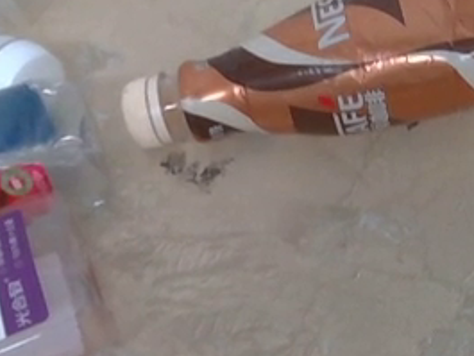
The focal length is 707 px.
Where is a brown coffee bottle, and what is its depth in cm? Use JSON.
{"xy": [353, 67], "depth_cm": 27.1}
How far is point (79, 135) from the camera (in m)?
0.302
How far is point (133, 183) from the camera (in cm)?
32.9
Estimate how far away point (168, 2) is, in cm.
38.6
